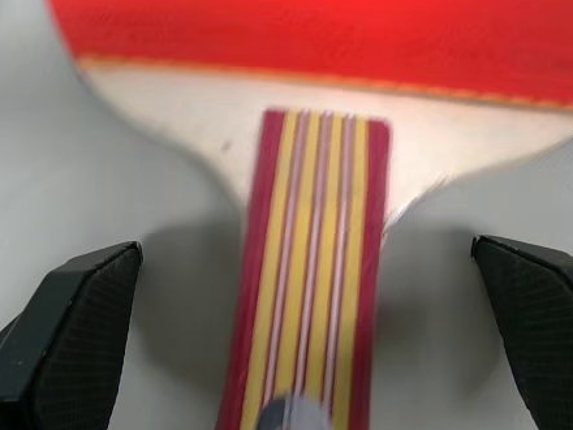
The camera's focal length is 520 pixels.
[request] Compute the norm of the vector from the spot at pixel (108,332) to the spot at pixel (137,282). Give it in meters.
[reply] 0.024 m
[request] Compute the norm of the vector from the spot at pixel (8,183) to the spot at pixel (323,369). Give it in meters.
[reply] 0.077 m
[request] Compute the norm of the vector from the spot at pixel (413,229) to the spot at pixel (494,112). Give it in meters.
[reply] 0.029 m
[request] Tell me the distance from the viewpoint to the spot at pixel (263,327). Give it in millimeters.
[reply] 85 mm
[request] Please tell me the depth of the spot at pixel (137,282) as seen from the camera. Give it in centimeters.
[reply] 10.3 cm
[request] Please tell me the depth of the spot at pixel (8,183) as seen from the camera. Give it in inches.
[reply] 4.2 in
